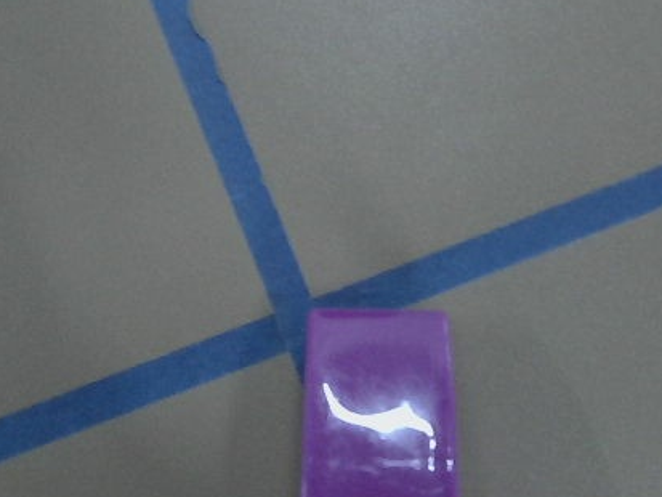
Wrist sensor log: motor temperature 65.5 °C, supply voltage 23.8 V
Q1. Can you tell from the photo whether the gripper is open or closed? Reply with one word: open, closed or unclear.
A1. Unclear

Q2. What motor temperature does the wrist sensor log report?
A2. The log reports a motor temperature of 65.5 °C.

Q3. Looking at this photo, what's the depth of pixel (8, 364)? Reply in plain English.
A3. It's 18.2 cm away.

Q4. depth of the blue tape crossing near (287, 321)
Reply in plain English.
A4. I'd say 18.3 cm.

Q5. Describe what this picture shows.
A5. A glossy purple rectangular object sits at the bottom of the view, over a plain grey-brown surface marked with two crossing strips of blue tape.

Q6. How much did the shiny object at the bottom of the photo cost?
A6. The photo can't show what it cost, so I can't tell.

